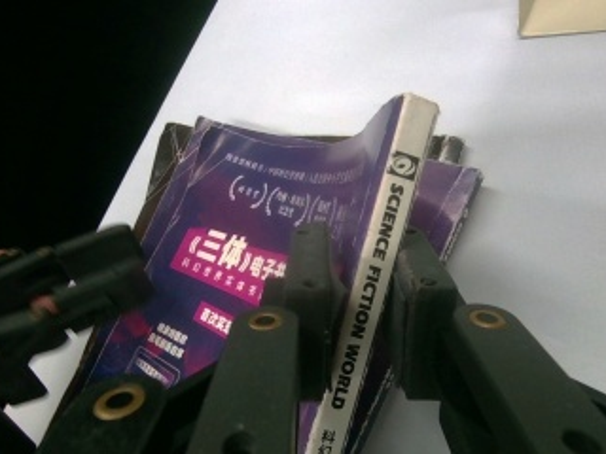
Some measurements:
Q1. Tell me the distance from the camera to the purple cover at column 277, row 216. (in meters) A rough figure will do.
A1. Estimated at 0.17 metres.

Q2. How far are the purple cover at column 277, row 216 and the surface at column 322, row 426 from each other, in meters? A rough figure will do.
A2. I'd say 0.10 metres.

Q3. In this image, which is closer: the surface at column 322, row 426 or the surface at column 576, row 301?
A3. That would be the surface at column 322, row 426.

